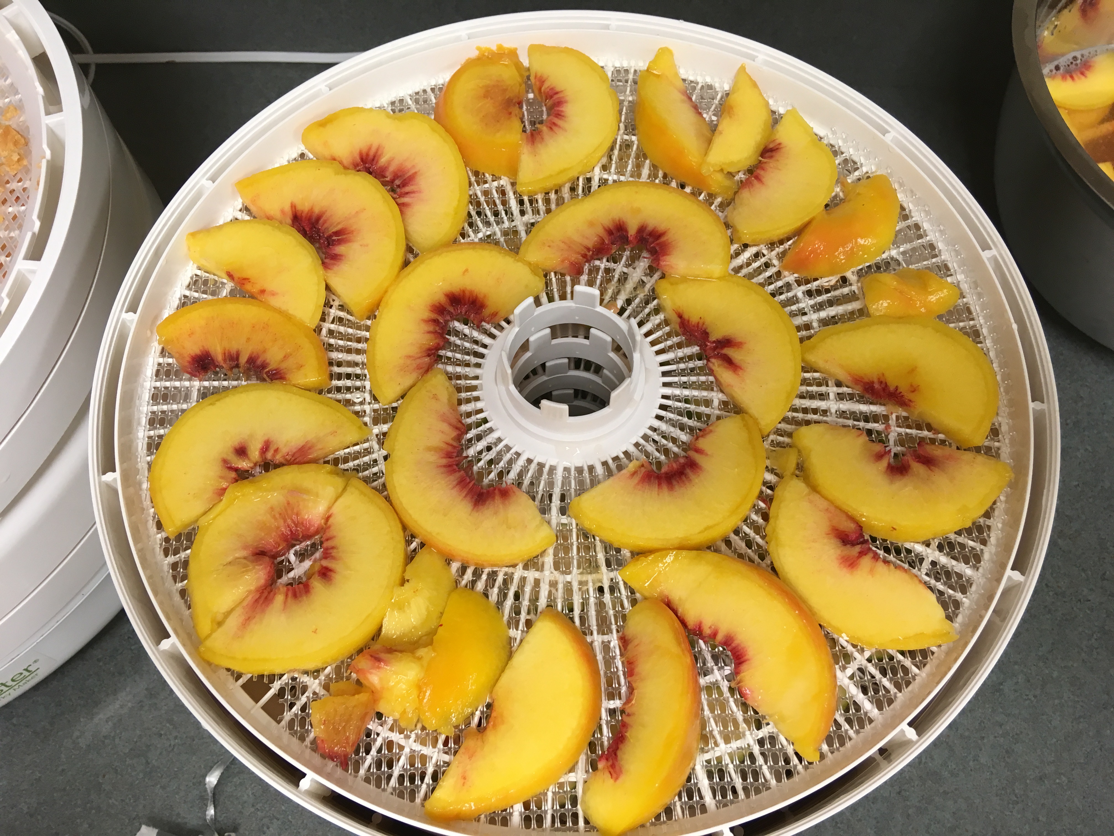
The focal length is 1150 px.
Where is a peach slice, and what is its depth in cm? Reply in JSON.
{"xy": [242, 444], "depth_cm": 40.5}
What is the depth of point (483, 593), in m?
0.40
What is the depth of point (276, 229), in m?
0.43
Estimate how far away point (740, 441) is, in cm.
40.1
